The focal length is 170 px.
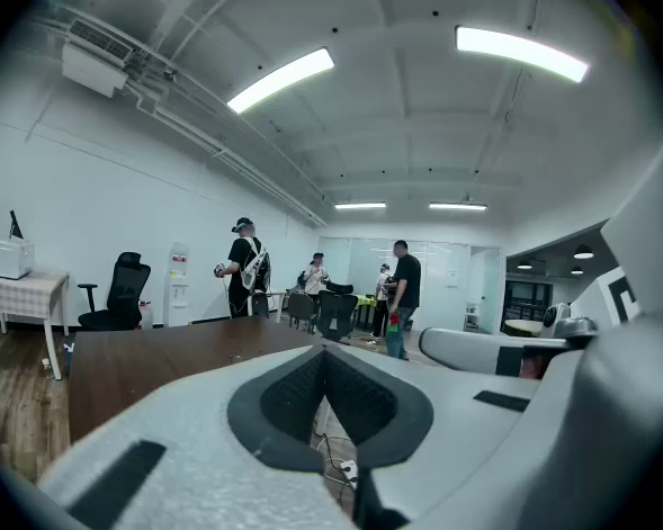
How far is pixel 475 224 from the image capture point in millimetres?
3906

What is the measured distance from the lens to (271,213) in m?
3.802

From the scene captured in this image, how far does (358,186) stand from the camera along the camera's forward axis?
4.048 m

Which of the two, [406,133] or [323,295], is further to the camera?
[406,133]

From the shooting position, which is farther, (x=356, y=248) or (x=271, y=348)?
(x=356, y=248)

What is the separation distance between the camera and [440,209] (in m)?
4.301

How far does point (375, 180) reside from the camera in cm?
385.1

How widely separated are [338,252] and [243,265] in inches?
145.57

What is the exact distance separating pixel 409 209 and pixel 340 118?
3.193 m

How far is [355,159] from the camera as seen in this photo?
3493 millimetres

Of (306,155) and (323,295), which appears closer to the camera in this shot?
(323,295)

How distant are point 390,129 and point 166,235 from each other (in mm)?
3842

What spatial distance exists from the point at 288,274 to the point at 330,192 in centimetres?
267.2

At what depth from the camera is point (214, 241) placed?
2.525m

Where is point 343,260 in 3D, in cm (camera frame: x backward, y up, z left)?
(-506.9, 13.5, -37.1)

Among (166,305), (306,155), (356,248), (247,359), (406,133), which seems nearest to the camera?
(247,359)

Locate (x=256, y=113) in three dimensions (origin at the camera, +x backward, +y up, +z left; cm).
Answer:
(-219.1, 265.2, 128.0)

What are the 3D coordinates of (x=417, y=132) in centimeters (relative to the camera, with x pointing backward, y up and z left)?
(-243.5, 238.0, -157.3)

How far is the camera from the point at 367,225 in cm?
499.4

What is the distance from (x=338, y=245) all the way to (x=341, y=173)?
6.879 feet

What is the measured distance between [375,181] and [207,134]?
3536 millimetres

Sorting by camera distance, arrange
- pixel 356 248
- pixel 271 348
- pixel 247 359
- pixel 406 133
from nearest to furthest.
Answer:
1. pixel 247 359
2. pixel 271 348
3. pixel 406 133
4. pixel 356 248

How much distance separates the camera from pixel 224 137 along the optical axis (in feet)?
6.783
